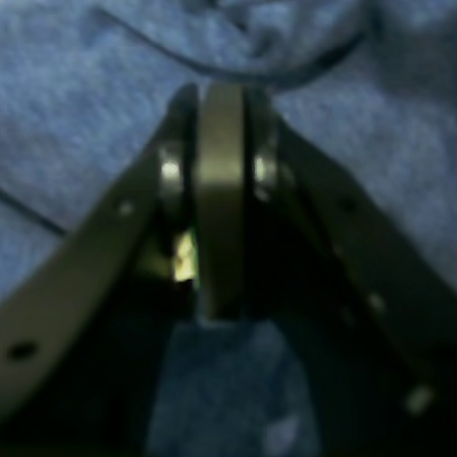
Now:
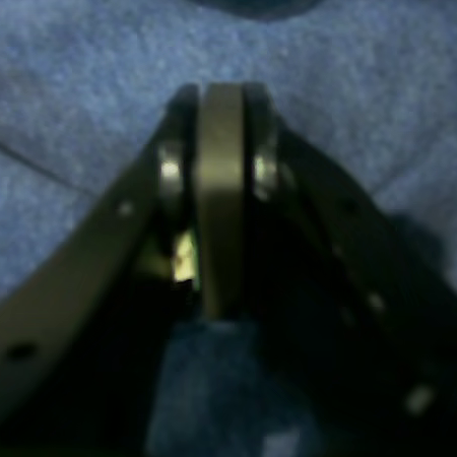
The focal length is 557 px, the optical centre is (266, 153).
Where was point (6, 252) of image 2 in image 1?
hidden
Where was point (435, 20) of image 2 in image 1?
[417, 112]
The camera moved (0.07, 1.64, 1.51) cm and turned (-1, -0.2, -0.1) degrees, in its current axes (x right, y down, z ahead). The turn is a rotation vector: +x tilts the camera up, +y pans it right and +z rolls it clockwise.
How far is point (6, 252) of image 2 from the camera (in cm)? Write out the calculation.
Same point in image 1: hidden, so can't triangulate
Depth by eye: about 12.5 cm
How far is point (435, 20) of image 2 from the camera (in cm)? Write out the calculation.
Same point in image 1: (417, 112)
Lens distortion: small
Corrected for the turn = (417, 112) rotated by (1, 0.2, 0.1) degrees = (419, 102)
Parallax in y = 102 - 20 = 82 px
Pixels from centre = 102 - 153 = -51 px
Depth = (focal length * move down - pixels from centre * move ahead) / parallax = (557 * 1.64 - (-51) * 1.51) / 82 = (913.48 - (-77.01)) / 82 = 990.49 / 82 = 12.1 cm
